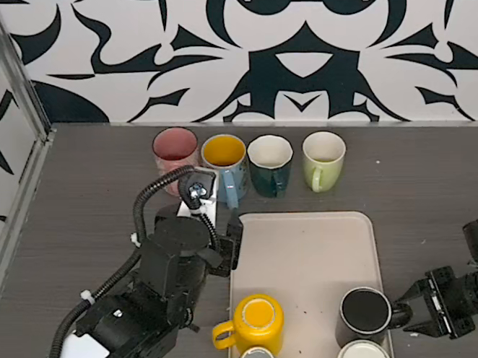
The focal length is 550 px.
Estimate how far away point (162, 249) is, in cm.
55.0
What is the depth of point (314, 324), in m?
0.931
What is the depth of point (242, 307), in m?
0.847
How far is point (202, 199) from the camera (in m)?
0.644
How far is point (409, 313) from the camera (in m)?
0.883
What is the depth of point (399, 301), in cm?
85.9
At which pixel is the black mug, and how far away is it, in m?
(367, 312), 0.848 m
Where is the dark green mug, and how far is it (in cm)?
(270, 174), 102.8 cm
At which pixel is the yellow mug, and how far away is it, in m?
(258, 321), 0.837 m
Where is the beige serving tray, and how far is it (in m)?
(305, 262), 1.013 m
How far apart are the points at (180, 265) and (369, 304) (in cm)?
39.5
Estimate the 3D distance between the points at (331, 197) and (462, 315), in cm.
39.5
